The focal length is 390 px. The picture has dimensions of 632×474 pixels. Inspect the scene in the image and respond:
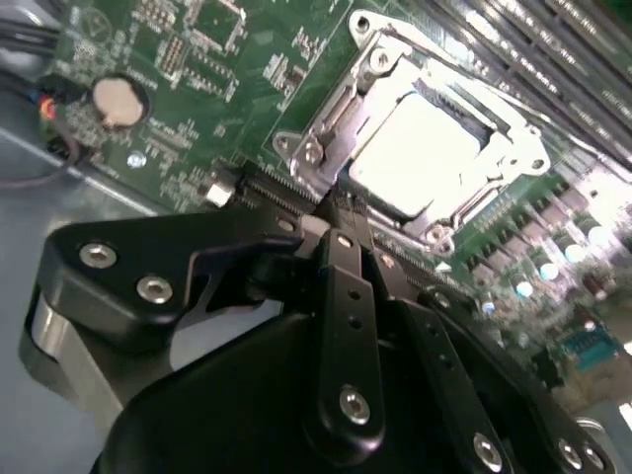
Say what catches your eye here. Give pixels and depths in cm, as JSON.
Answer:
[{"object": "cover", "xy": [331, 122], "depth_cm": 15.8}]

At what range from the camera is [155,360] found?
7.1 centimetres

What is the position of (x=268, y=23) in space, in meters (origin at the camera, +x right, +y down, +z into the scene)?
(-0.017, -0.079, 0.145)

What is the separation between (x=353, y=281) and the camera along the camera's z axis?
97 mm

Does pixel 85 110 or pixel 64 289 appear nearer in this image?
pixel 64 289

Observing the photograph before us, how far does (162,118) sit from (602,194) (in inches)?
7.73

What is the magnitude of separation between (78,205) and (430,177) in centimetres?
15.3

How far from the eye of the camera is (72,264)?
6.6 centimetres

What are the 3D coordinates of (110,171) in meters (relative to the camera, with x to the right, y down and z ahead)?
(-0.097, -0.030, 0.185)

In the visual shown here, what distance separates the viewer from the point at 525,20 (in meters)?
0.135

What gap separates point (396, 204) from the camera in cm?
17.4

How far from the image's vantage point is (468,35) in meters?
0.140

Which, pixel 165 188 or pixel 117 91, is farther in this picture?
pixel 165 188

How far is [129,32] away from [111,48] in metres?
0.011

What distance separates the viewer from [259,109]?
0.534 feet

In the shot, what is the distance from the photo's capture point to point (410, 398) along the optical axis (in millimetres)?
78

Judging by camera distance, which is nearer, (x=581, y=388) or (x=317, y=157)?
(x=317, y=157)

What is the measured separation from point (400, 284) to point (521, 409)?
0.043 metres
